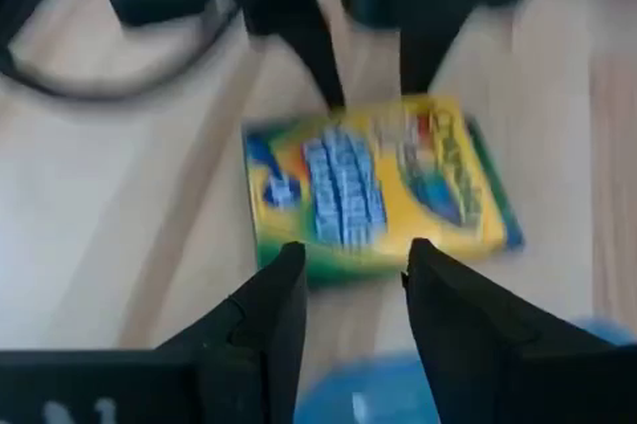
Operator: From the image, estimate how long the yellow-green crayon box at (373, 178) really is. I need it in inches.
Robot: 3.8in.
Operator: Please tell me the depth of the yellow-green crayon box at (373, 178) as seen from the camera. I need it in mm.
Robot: 167mm.
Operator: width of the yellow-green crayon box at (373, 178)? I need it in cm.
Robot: 6.8cm.
